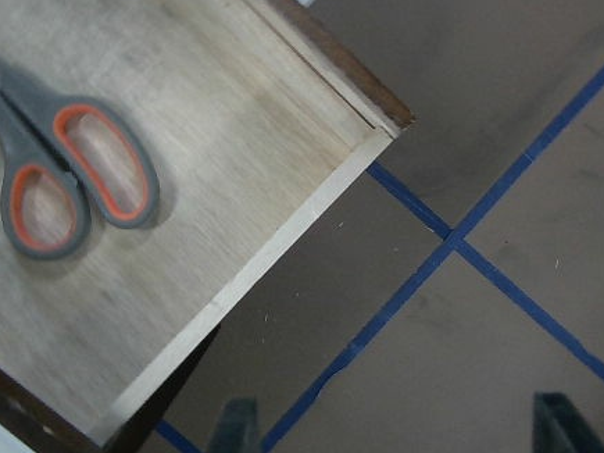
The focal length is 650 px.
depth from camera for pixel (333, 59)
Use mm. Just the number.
267
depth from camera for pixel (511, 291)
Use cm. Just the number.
44.7
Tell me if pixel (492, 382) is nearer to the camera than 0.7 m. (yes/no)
yes
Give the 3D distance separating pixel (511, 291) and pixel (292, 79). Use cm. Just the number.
22.7
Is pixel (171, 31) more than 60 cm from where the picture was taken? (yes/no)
no
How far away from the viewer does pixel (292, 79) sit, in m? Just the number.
0.331
